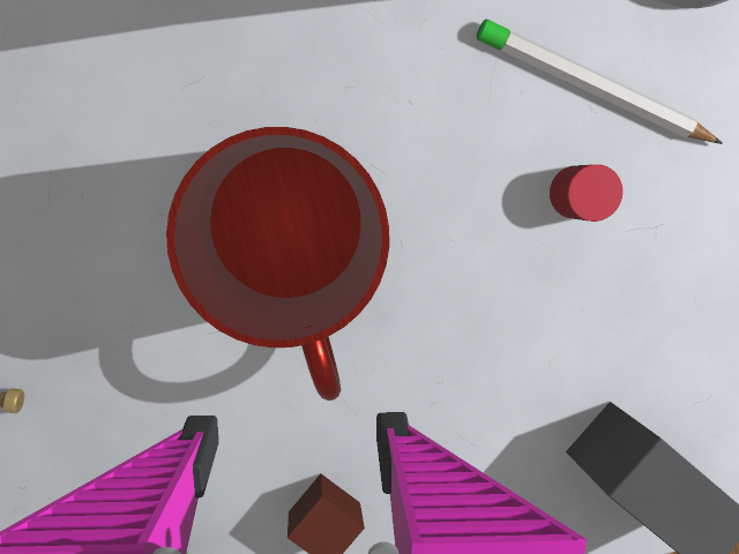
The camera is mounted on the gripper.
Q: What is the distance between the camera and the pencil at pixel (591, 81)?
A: approximately 34.7 cm
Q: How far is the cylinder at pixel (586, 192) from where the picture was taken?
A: approximately 33.8 cm
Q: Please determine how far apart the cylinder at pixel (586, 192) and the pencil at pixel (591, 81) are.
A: approximately 5.8 cm
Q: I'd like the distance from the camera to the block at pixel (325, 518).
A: approximately 34.7 cm
